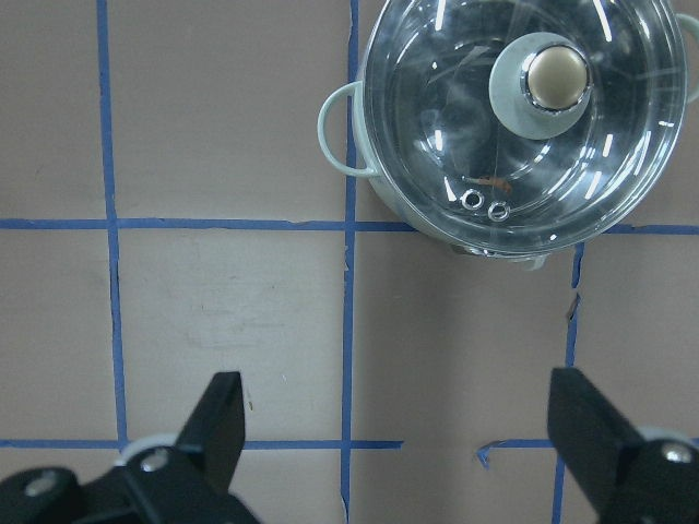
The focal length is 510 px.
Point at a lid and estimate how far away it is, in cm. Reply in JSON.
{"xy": [522, 119], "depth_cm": 33.9}
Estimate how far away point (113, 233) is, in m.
0.514
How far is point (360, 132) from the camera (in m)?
0.395
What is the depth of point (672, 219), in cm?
53.5
